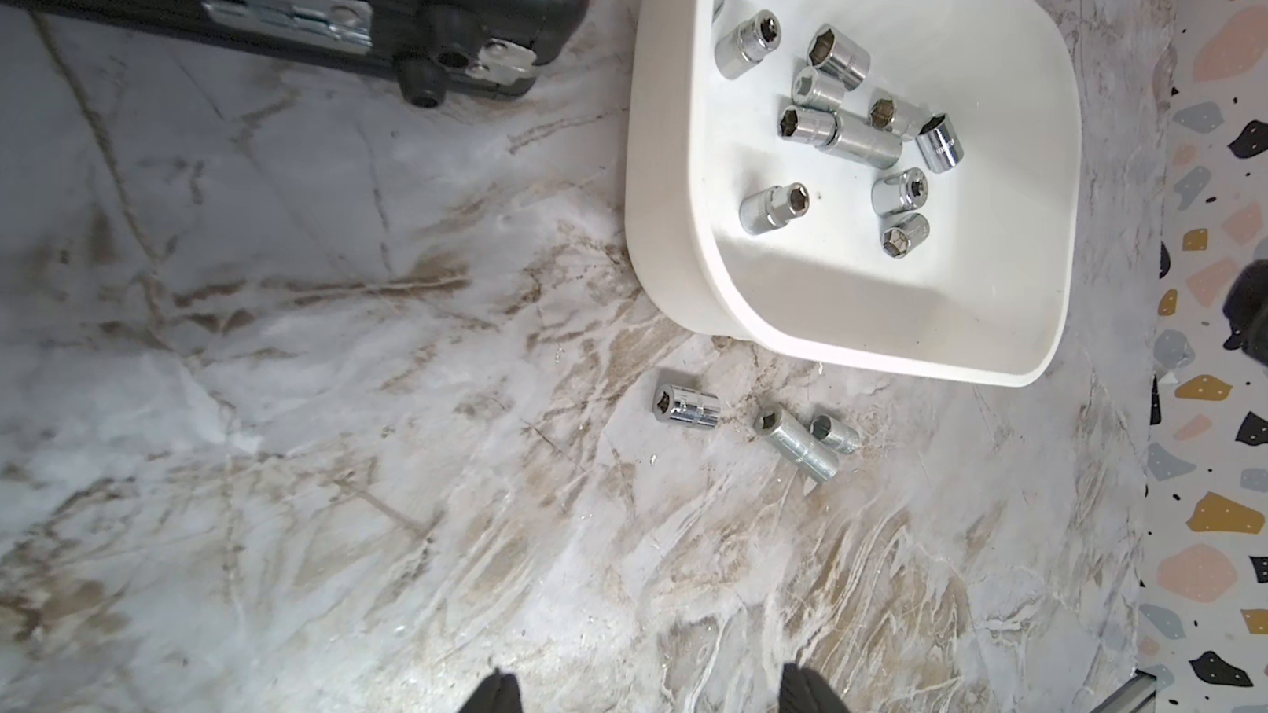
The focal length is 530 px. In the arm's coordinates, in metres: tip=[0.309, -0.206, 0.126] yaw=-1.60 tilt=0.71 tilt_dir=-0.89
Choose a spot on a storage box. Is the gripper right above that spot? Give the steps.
Storage box: pixel (668, 232)
Where the gripper would land: (484, 541)
Error right in the image ≈ 0.044 m
Error up in the image ≈ 0.096 m
Image right, in the arm's axes = (cos(yaw), sin(yaw)) = (cos(-1.60), sin(-1.60)) = (-0.029, -1.000)
Image up, in the arm's axes = (-sin(yaw), cos(yaw)) = (1.000, -0.029)
Move = error right · image right + error up · image up = 0.044 · (-0.029, -1.000) + 0.096 · (1.000, -0.029) = (0.095, -0.047) m
Target = tip + move = (0.309, -0.206) + (0.095, -0.047) = (0.404, -0.253) m
Distance to move = √(0.095² + (-0.047)²) = 0.106 m
Lined up (within 0.02 m)? 0.106 ≥ 0.02, so no
